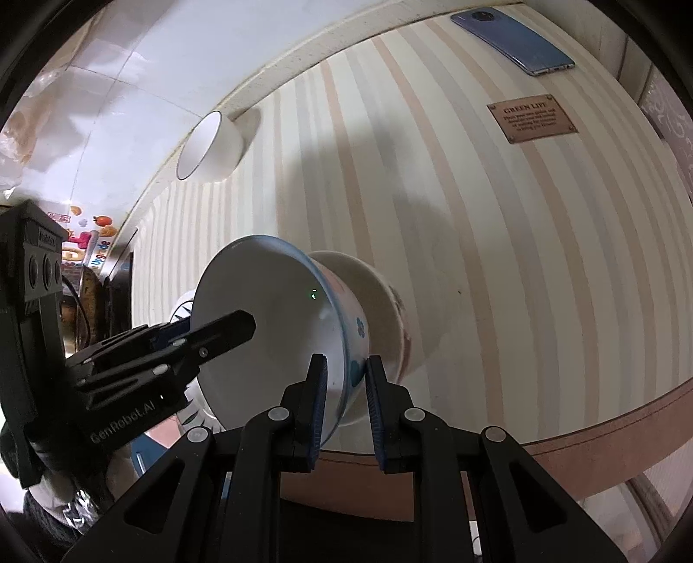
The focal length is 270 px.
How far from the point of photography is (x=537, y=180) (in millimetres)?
153

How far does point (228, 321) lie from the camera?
131 mm

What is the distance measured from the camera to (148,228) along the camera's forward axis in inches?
19.45

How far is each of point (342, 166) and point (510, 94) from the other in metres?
0.185

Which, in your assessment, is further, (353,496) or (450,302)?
(353,496)

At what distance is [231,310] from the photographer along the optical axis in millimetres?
160

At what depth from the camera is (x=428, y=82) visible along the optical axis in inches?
7.81

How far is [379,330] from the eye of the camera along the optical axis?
0.156 m

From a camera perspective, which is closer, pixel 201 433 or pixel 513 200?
pixel 201 433

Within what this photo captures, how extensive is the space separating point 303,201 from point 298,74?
0.761ft

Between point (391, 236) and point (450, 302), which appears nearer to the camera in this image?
point (450, 302)

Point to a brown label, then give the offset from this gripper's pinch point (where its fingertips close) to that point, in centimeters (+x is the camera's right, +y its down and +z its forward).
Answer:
(532,123), offset (15.9, -18.2, 2.2)

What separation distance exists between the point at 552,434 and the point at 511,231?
0.519ft

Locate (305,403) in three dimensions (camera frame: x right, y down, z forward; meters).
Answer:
(-0.013, 0.036, 0.082)

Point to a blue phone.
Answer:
(515,39)

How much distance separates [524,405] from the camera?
0.492 feet

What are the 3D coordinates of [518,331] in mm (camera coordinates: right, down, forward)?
(121, 27, 159)

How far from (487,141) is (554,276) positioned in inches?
4.76

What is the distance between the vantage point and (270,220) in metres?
0.277
